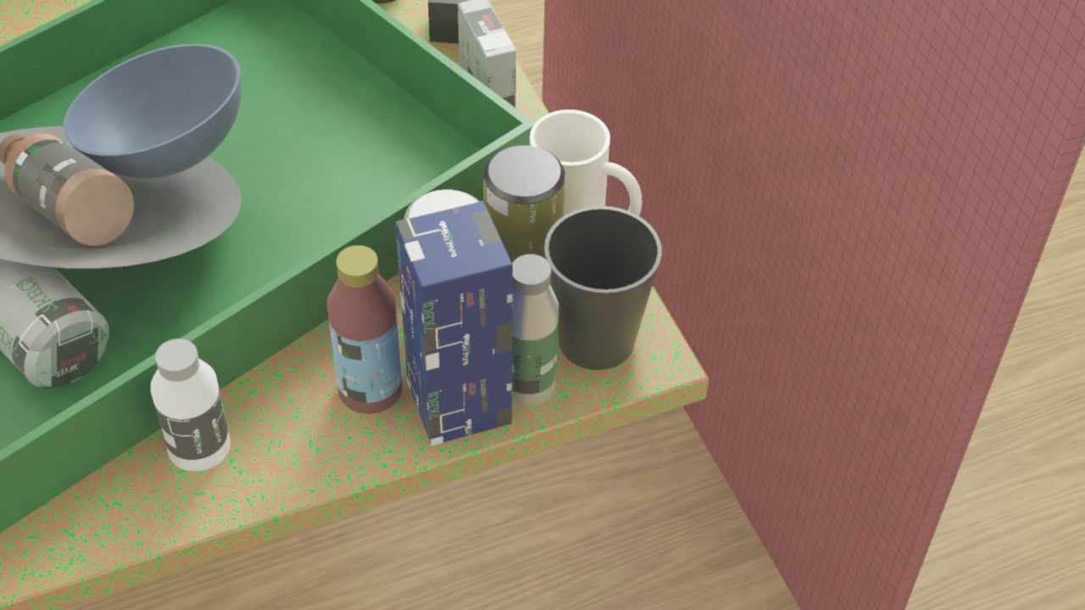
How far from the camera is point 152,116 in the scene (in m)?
1.403

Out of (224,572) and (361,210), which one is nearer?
(361,210)

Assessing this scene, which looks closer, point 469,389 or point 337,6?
point 469,389

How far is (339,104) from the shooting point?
1.501 meters

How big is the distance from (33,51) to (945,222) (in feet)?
2.781

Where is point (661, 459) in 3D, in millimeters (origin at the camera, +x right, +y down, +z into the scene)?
(165, 215, 2203)

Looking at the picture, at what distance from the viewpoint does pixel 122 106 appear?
1.397 metres

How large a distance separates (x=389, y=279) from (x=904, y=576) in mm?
718

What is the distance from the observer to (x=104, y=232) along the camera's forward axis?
1265 mm

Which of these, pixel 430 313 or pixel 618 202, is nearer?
pixel 430 313

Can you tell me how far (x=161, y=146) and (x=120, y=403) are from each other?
0.218 metres

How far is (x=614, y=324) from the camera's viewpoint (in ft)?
4.099

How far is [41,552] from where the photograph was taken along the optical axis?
1.182 metres

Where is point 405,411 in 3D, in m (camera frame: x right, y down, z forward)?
(-0.110, 0.085, 1.273)

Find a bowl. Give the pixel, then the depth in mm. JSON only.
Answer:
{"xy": [157, 111], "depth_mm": 1405}

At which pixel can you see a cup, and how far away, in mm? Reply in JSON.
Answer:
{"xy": [601, 263], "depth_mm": 1305}

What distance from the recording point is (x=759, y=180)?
70.73 inches

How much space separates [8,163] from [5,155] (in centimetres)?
4.5

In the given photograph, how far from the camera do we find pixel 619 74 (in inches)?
83.64
